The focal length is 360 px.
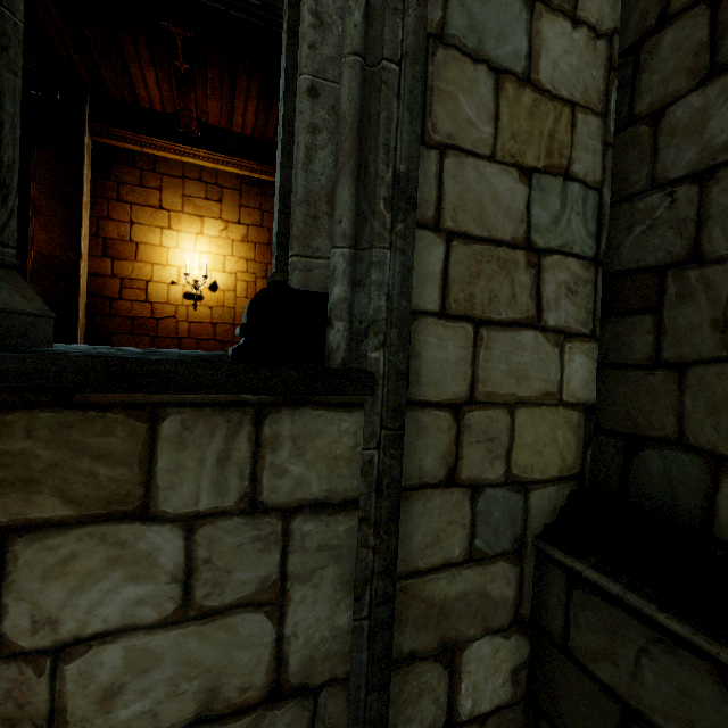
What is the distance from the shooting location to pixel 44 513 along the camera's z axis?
1017 millimetres

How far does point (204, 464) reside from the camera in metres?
1.16

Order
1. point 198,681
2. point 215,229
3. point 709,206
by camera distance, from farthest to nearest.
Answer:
point 215,229, point 709,206, point 198,681

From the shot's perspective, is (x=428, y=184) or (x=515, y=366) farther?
(x=515, y=366)

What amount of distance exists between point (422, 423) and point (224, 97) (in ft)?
24.4

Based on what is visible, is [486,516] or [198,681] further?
[486,516]

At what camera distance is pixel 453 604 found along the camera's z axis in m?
1.56

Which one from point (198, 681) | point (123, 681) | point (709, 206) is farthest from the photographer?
point (709, 206)

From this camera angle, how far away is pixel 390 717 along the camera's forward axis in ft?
4.80

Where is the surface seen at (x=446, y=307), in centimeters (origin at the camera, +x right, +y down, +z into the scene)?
(34, -23, 150)

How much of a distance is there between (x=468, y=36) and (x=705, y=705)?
248cm

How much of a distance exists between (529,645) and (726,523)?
3.29 ft

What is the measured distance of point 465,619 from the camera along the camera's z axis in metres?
1.59

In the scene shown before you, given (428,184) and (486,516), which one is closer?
(428,184)

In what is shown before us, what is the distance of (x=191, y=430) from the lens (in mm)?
1140

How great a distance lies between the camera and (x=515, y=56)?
157cm

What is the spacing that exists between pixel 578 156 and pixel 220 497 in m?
2.12

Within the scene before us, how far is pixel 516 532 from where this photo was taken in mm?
1679

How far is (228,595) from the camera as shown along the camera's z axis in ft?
3.94

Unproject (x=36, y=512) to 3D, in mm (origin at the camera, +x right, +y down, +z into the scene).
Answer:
(-907, 412, 1010)

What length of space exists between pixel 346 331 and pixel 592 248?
4.45 feet

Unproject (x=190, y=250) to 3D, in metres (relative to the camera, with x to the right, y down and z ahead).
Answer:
(-3.51, -2.29, 7.38)

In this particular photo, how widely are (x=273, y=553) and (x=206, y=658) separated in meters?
0.37
